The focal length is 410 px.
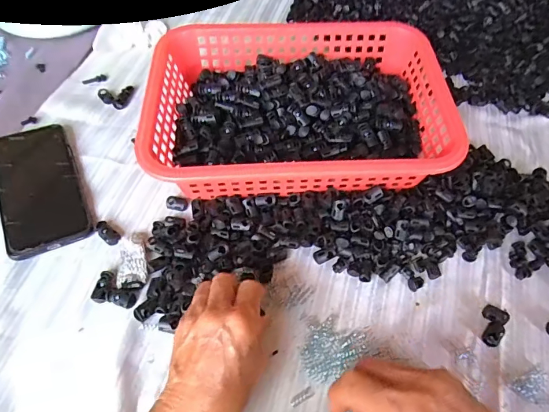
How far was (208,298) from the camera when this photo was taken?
1.024ft

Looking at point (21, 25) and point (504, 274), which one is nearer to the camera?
point (504, 274)

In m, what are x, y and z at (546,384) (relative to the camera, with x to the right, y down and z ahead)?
(0.222, 0.145, 0.324)

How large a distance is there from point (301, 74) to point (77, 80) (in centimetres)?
28.9

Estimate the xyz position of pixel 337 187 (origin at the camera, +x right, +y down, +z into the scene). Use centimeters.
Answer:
(6.2, -1.8, 39.8)

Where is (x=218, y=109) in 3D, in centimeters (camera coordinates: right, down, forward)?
(-5.7, -9.9, 42.3)

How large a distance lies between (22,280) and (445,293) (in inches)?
15.25

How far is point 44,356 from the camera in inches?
13.65

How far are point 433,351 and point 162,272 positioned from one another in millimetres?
246

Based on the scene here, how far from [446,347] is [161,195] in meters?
0.309

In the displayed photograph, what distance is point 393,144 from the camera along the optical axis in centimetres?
41.6

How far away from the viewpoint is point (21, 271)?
1.271 feet

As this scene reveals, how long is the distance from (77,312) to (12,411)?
0.083 meters

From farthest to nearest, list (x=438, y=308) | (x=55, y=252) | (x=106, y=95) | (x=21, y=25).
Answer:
(x=21, y=25) > (x=106, y=95) > (x=55, y=252) > (x=438, y=308)

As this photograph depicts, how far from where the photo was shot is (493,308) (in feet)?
1.147

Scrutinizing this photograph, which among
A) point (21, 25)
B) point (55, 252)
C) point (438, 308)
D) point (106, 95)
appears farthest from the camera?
point (21, 25)

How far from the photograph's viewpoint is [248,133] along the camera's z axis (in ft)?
1.332

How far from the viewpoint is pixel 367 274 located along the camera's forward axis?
1.216 ft

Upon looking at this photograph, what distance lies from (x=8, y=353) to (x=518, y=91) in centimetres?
59.7

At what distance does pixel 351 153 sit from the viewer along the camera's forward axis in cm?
39.0

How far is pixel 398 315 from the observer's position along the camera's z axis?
14.05 inches

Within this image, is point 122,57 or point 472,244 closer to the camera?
point 472,244

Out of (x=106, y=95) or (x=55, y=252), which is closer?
(x=55, y=252)
